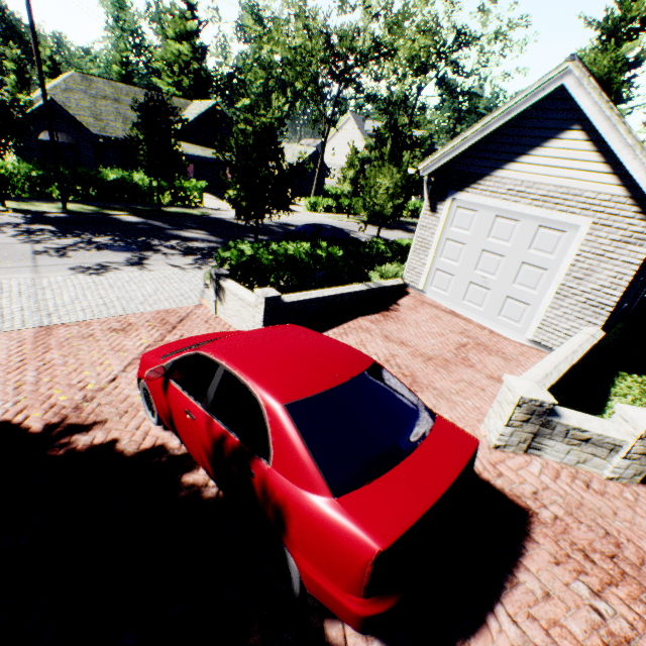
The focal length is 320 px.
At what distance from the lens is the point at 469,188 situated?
873cm

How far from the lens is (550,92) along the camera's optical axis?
6.73m

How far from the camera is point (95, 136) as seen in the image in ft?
81.9

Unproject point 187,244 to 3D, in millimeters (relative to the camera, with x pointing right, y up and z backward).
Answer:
(-6518, 3756, -15508)

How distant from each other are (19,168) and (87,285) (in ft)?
44.5

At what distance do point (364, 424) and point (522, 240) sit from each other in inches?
300

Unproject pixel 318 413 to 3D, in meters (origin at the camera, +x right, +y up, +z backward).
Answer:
(-0.04, -0.75, -2.68)

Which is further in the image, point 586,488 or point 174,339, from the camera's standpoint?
point 174,339

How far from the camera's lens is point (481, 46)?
30.9 meters

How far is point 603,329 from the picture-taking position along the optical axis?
25.8 feet

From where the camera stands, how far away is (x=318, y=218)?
28.7 meters

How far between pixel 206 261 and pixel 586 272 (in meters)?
12.8

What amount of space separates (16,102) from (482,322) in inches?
874

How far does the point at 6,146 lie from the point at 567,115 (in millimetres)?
22715

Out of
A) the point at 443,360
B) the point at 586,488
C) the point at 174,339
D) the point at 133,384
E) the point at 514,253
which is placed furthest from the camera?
the point at 514,253

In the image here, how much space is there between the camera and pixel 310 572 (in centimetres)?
224

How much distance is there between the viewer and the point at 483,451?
165 inches

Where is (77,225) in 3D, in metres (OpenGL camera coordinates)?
(-11.67, 4.62, -15.34)

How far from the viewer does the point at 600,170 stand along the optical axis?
6.71m

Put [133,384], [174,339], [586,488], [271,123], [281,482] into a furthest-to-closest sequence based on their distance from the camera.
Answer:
1. [271,123]
2. [174,339]
3. [133,384]
4. [586,488]
5. [281,482]

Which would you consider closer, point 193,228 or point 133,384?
point 133,384

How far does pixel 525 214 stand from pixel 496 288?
1919 millimetres

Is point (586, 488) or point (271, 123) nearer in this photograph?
point (586, 488)
